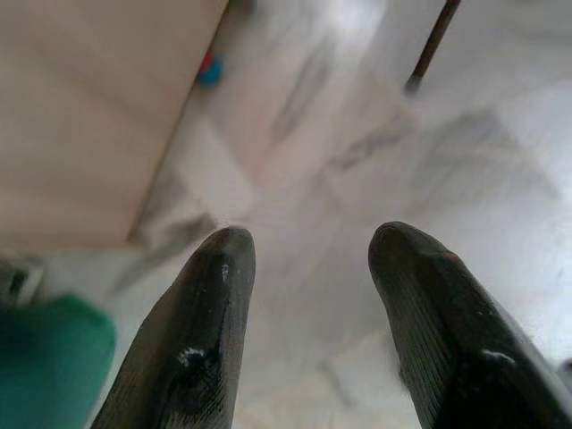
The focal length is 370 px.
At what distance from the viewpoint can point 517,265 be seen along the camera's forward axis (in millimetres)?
649

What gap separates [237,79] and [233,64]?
0.04 m

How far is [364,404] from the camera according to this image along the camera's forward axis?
671 mm

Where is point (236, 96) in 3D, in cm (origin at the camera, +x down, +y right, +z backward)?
(-26.1, -12.1, -81.4)

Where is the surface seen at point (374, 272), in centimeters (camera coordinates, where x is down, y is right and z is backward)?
(1.7, 2.4, -10.2)

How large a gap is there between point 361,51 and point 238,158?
339mm

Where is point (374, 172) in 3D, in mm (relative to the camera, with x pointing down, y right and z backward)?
(-80, 165, -706)

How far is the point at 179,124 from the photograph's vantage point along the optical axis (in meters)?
0.84

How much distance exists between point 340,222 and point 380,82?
0.957 ft

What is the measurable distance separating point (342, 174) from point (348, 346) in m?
0.33

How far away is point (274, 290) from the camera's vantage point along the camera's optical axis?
2.373ft

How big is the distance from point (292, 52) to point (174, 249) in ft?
1.66

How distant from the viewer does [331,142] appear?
2.405ft

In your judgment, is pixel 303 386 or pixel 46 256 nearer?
pixel 303 386

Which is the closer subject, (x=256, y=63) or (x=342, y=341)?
(x=342, y=341)

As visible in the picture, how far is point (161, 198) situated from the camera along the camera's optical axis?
2.707ft

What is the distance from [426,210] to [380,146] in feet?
0.50

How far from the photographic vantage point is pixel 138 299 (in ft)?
2.69

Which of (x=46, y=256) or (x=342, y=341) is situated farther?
(x=46, y=256)

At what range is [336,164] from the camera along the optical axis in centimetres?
72.4

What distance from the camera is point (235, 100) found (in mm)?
813
